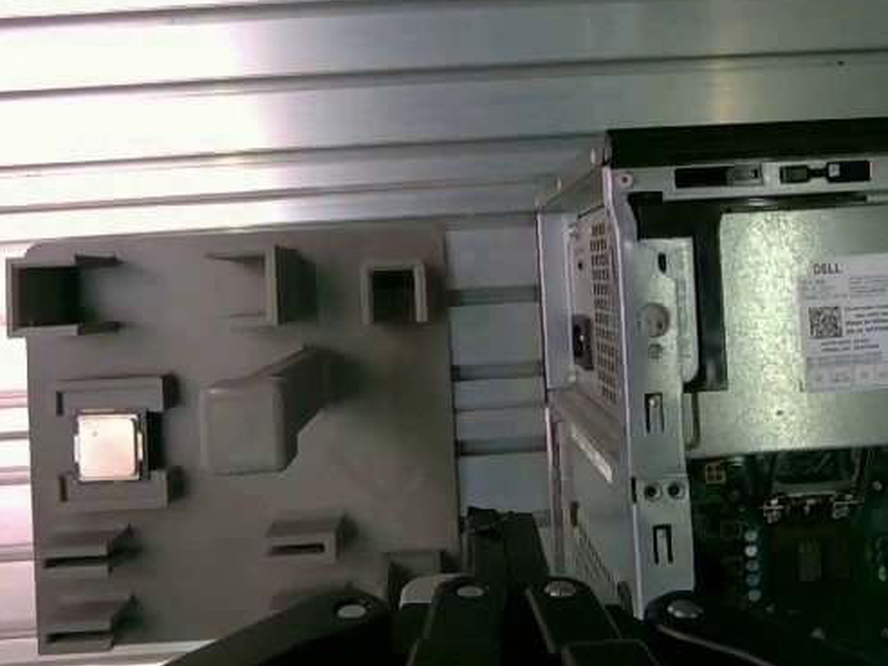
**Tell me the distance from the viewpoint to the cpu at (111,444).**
Around 35.3 cm

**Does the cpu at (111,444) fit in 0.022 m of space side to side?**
Nope

